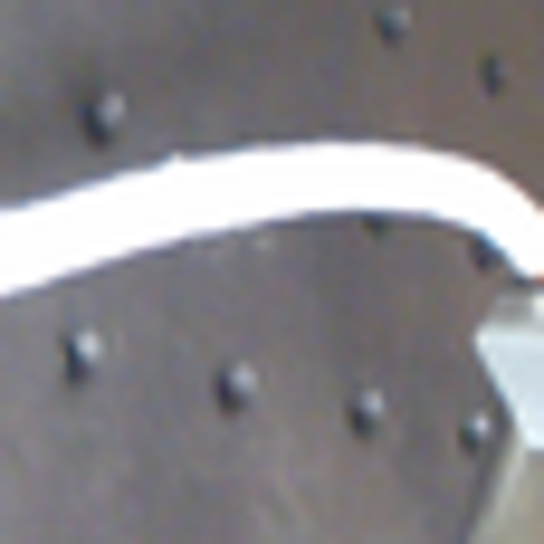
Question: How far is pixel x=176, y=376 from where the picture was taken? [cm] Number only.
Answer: 14.0

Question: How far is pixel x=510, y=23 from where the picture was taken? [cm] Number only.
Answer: 18.2

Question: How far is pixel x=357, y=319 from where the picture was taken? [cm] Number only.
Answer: 15.8

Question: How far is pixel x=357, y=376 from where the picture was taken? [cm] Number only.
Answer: 15.7

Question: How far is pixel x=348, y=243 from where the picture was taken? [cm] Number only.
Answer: 15.8

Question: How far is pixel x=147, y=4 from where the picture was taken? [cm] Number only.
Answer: 14.0

